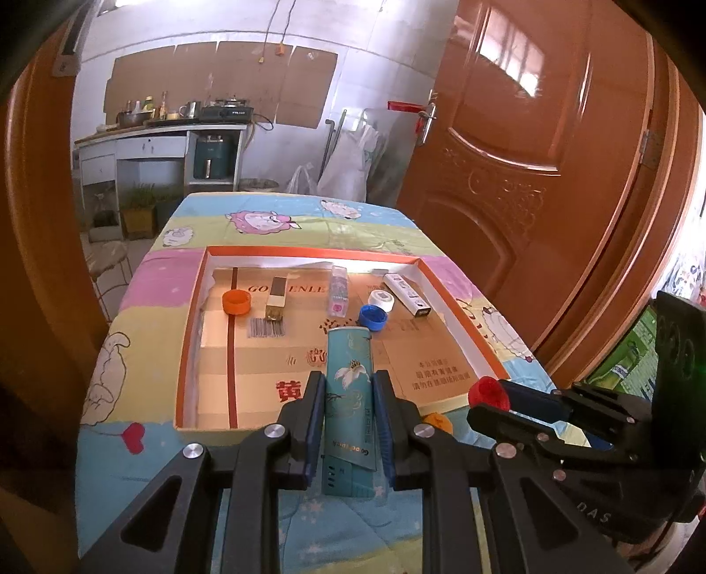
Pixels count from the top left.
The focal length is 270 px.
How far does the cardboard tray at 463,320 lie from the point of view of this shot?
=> roughly 31.0 cm
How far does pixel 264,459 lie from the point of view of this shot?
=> roughly 6.6 cm
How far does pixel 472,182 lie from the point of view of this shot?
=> roughly 72.2 cm
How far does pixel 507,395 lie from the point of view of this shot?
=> roughly 15.2 cm
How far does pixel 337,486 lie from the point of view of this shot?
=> roughly 9.1 cm
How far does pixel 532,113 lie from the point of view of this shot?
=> roughly 45.8 cm
